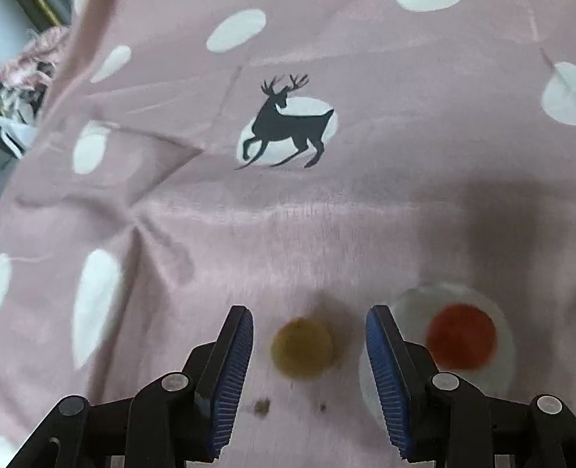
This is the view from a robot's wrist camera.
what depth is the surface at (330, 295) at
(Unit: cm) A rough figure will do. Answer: About 16 cm.
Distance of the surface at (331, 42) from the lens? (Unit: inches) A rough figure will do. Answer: About 10 in.
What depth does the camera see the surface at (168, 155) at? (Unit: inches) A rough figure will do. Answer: About 9 in.
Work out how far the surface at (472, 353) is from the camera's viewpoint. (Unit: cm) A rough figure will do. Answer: About 12 cm.
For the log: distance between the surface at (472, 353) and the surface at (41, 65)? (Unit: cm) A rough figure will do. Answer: About 67 cm.
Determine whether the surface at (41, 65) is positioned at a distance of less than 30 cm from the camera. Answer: No.
